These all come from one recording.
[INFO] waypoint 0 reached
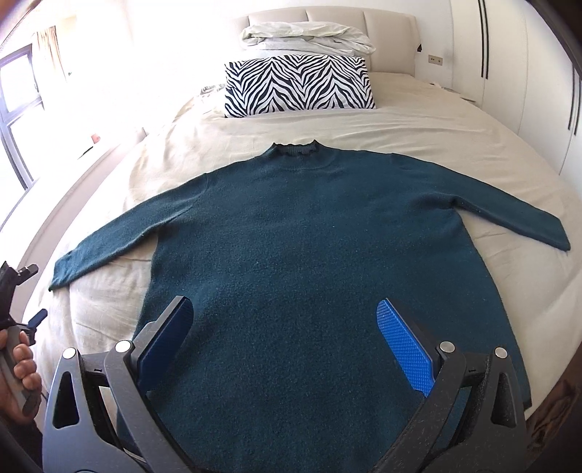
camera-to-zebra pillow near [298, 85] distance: 0.690 metres.
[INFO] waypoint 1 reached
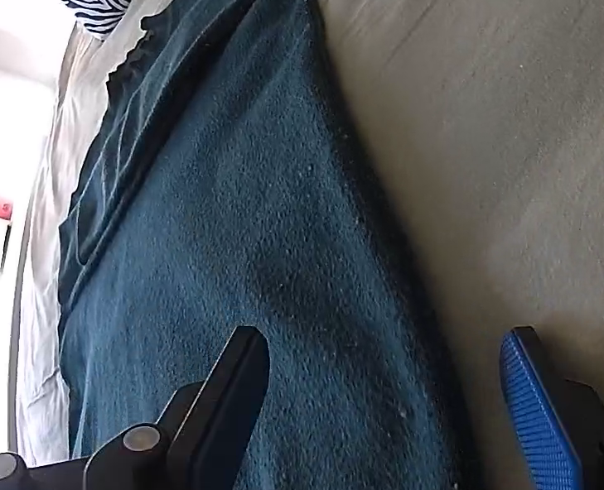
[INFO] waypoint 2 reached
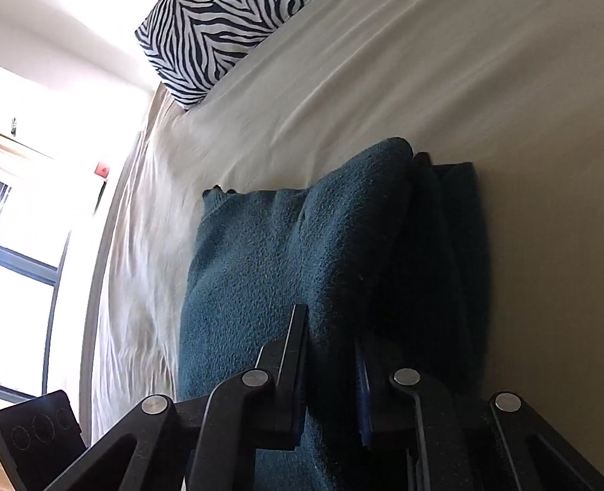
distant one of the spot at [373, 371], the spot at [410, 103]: The spot at [410, 103].
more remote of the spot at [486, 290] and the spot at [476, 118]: The spot at [476, 118].
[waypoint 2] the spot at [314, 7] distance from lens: 0.410 metres.
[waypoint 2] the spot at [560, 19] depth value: 0.134 metres.
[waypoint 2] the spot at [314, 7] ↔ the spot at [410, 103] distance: 0.323 metres.
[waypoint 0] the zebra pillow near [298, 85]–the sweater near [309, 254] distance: 0.700 metres.
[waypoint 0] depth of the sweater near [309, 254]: 0.288 metres.
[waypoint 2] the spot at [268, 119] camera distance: 0.382 metres.
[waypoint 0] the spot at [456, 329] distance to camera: 0.191 metres.
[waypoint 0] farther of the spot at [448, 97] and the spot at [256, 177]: The spot at [448, 97].
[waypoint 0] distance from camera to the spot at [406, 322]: 0.081 metres.
